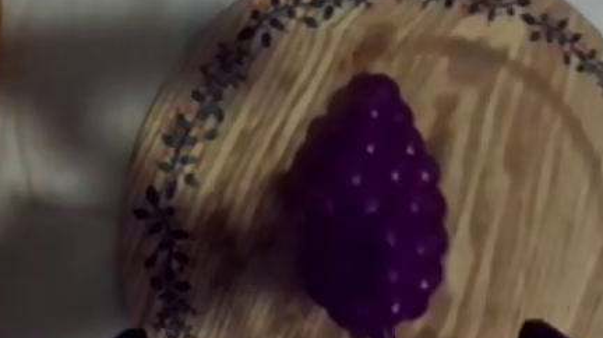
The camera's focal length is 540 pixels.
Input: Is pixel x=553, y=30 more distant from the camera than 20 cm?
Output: Yes
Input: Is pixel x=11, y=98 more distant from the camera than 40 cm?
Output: No
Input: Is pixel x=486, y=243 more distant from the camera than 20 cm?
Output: Yes
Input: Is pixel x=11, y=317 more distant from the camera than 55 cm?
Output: No
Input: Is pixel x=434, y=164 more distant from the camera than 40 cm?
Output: No
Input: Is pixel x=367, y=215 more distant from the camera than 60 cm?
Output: No
